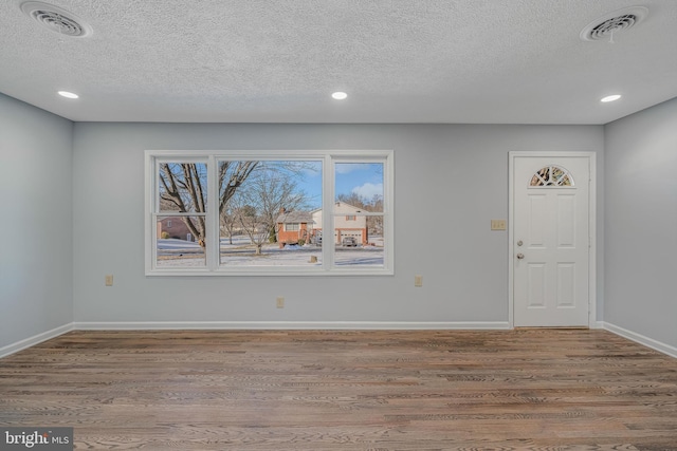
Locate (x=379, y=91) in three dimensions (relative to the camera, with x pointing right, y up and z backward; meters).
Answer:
(0.36, 1.19, -2.70)

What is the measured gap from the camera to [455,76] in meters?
2.43

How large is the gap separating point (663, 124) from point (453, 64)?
8.01 feet

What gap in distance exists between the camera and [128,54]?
6.93ft

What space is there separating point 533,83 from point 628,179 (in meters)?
1.84

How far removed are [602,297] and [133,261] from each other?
553cm

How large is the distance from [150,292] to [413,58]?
3.63 metres

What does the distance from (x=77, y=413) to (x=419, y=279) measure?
3.16 meters

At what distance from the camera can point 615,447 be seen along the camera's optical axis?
173 centimetres

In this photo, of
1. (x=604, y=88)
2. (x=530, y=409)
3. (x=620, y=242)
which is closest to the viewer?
(x=530, y=409)

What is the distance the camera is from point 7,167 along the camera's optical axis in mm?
2877

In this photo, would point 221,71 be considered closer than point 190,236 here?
Yes

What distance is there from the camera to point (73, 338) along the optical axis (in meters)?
3.30

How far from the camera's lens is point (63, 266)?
135 inches

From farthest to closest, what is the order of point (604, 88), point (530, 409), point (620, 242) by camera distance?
point (620, 242) > point (604, 88) > point (530, 409)

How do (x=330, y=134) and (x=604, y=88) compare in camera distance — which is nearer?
(x=604, y=88)

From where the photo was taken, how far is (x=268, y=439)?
5.87 ft

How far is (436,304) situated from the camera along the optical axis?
3609 mm

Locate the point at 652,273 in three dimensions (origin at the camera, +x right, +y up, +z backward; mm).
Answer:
(3187, -484, -3113)

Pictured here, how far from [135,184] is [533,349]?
4.65 m

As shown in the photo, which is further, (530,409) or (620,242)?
(620,242)

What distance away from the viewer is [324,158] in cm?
363

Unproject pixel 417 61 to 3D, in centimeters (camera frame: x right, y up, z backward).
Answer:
(57, 118, -221)
